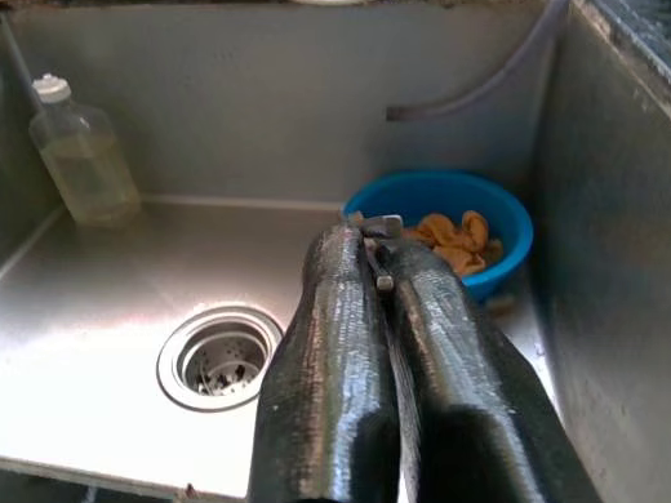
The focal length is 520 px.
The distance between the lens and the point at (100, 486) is 36.8 centimeters.
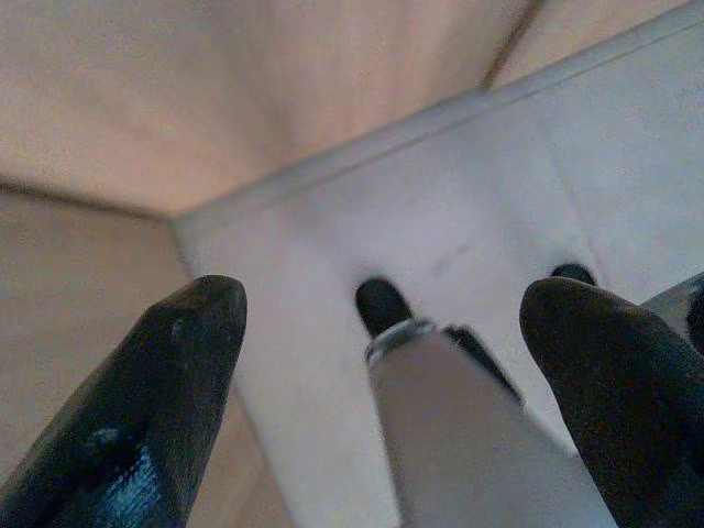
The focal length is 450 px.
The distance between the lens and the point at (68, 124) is 29.9 centimeters.
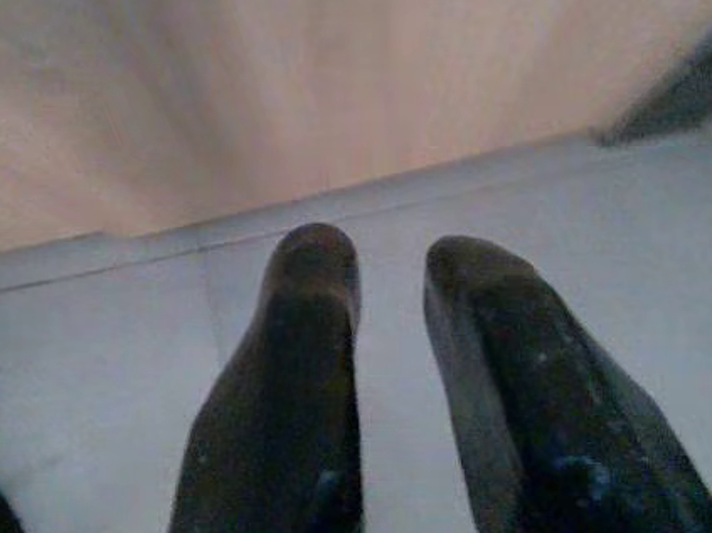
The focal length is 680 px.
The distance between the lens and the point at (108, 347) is 66.5 centimeters.
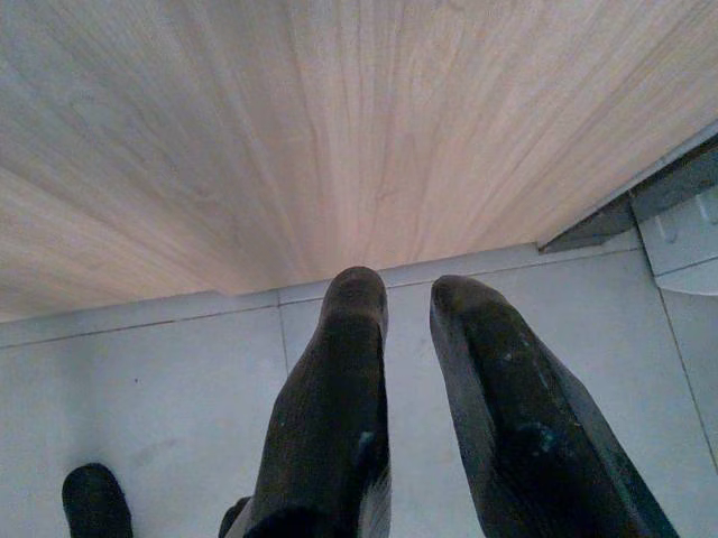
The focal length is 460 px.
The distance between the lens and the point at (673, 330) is 70.9 centimeters.
